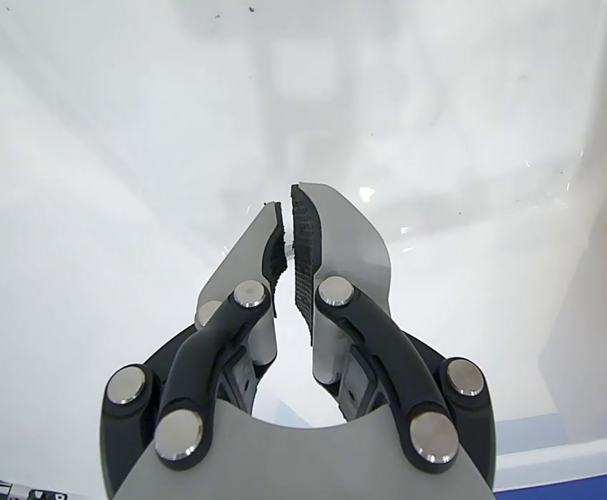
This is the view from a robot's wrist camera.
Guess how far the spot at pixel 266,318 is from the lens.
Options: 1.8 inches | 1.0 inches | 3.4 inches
3.4 inches
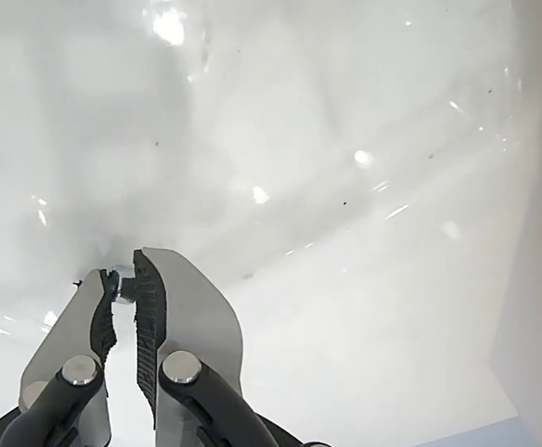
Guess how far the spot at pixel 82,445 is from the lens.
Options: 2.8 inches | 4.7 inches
2.8 inches
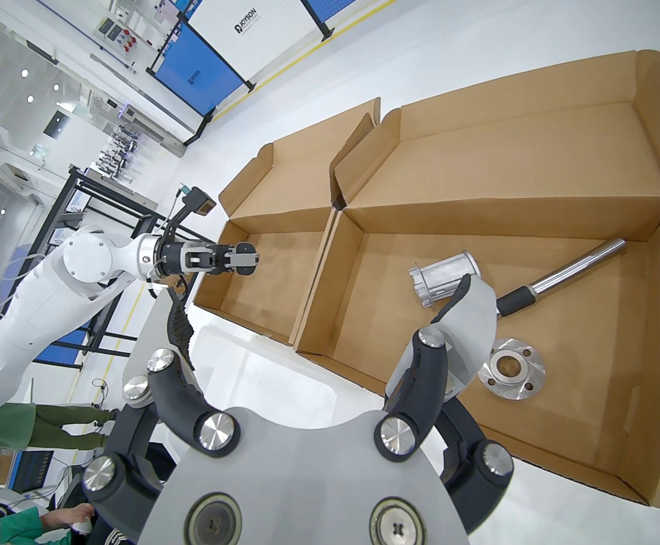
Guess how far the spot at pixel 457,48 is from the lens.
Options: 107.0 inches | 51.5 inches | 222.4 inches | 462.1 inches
51.5 inches
